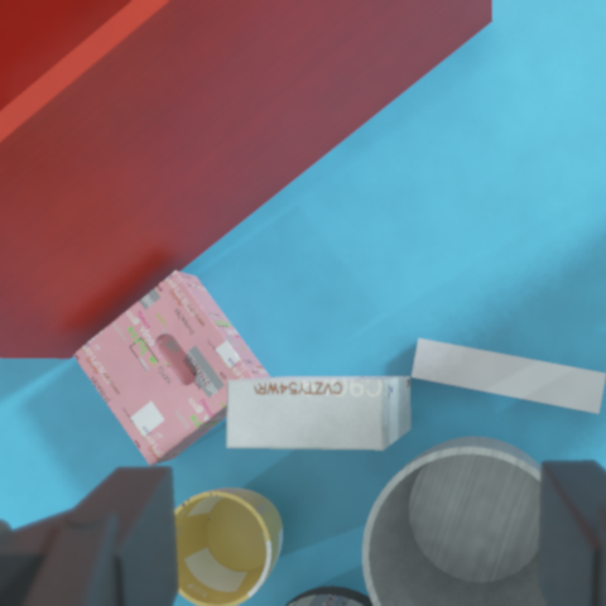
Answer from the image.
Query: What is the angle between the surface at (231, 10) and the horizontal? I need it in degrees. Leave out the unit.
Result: 90
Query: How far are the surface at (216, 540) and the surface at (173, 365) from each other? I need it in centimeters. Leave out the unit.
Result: 8.7
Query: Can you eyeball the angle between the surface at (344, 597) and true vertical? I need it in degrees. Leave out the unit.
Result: 0
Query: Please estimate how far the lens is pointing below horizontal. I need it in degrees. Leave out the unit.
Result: 76
